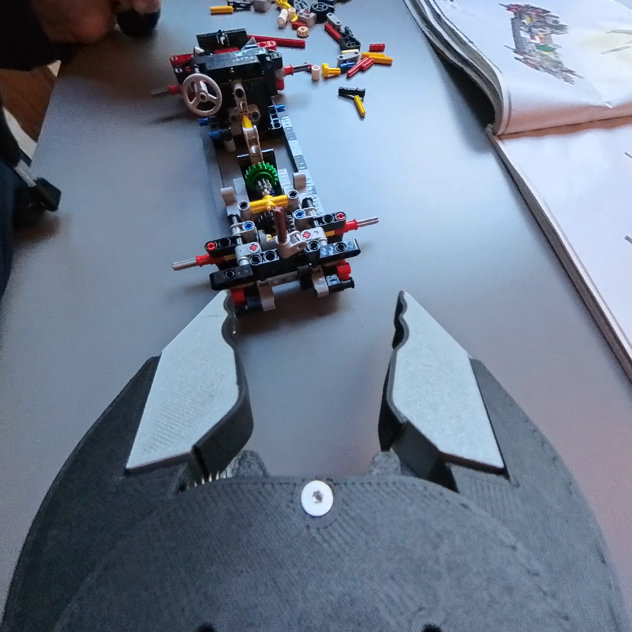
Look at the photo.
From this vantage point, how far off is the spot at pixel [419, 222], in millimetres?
197 mm.
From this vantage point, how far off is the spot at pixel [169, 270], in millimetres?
180 mm.
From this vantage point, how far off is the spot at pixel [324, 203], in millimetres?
202 mm.
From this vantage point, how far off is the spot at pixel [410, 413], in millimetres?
70 mm.
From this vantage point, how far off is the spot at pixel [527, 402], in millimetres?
154 mm.
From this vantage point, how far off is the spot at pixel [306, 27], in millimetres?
272 mm.
